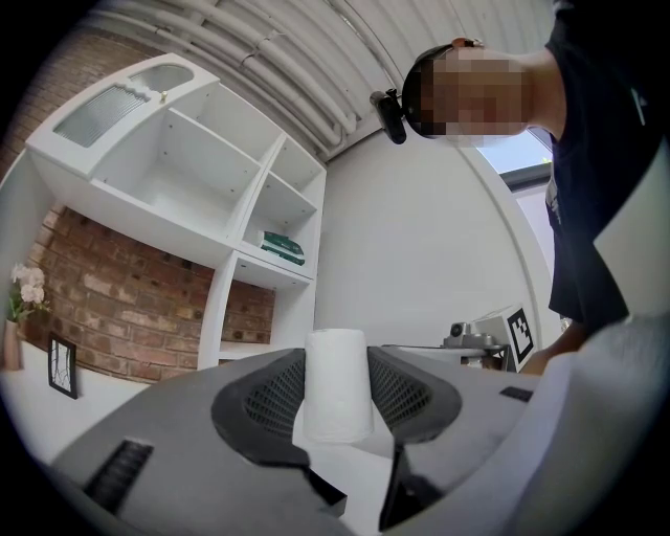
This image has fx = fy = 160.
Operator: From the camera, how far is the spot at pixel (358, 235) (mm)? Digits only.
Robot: 958
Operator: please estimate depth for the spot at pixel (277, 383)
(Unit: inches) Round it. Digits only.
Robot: 3
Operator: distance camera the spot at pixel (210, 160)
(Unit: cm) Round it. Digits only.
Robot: 41
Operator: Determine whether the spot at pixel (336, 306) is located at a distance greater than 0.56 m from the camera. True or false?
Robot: True
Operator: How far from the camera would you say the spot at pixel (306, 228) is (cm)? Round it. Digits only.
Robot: 69
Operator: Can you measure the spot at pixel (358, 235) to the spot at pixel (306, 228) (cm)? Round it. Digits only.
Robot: 38
